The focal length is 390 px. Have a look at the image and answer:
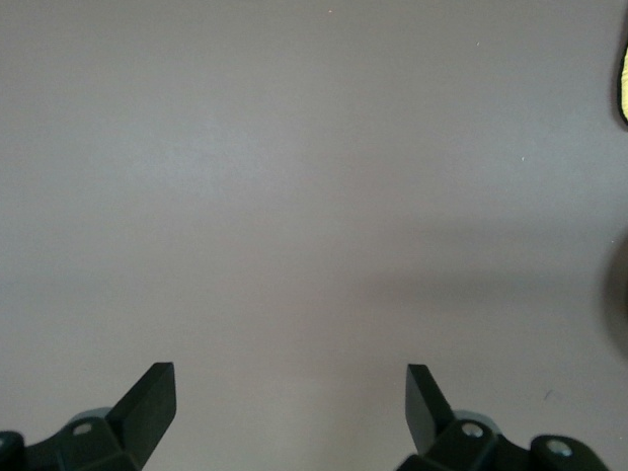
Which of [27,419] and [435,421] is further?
[27,419]

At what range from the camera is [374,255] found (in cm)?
60.9

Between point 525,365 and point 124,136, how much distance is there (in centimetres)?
72.7

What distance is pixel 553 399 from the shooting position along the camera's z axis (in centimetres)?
62.4

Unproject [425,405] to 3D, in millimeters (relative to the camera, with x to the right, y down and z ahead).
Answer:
(35, 52, 120)

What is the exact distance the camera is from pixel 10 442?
0.356 ft

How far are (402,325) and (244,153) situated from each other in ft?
1.20

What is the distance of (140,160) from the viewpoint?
2.001ft

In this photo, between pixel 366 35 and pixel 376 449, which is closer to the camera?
pixel 366 35

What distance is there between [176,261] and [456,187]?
45.0 cm

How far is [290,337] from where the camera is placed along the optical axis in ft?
2.07

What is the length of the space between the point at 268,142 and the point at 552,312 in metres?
0.51

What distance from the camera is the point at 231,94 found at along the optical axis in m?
0.59

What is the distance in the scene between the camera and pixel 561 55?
0.56m

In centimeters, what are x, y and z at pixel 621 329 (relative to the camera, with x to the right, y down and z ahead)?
(48.1, 14.7, 60.5)

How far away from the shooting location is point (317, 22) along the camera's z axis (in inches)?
22.56

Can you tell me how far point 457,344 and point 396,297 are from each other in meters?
0.12

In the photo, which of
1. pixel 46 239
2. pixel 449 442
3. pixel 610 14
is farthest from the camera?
pixel 46 239

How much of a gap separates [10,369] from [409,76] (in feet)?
2.65

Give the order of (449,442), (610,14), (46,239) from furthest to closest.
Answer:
(46,239) > (610,14) > (449,442)

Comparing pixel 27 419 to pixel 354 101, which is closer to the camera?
pixel 354 101

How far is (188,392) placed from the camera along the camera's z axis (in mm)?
652

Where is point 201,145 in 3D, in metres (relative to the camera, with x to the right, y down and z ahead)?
(-0.173, -0.138, 0.602)
